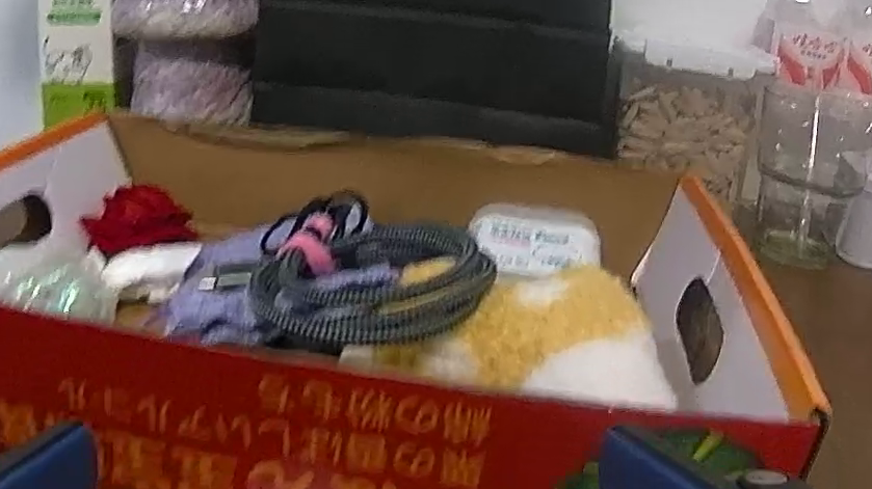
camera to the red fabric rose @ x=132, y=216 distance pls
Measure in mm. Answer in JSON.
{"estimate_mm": 379}
